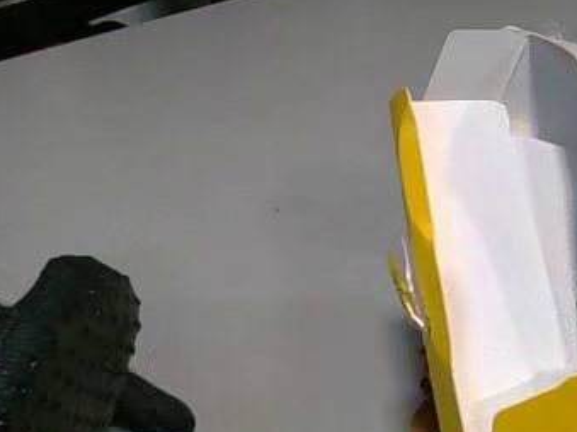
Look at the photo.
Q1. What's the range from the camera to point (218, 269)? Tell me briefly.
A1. Roughly 0.279 m.

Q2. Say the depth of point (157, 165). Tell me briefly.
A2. Close to 0.371 m.

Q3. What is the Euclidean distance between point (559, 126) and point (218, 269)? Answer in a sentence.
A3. It comes to 0.153 m.

